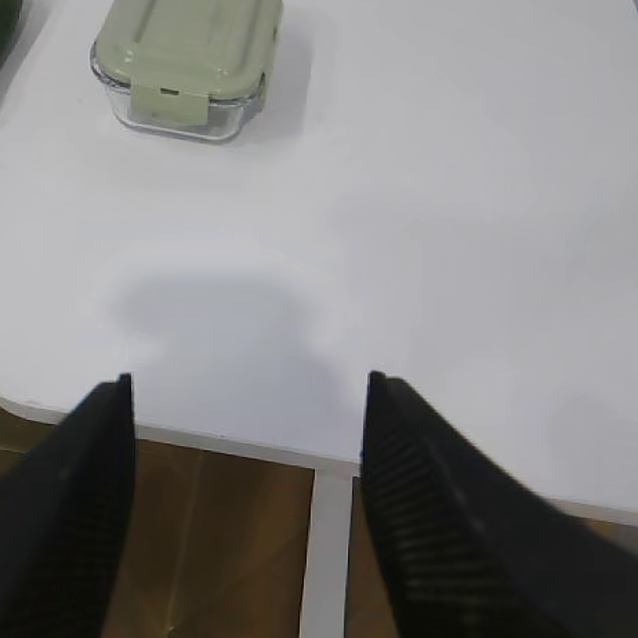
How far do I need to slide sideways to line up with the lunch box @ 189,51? left: 28 millimeters
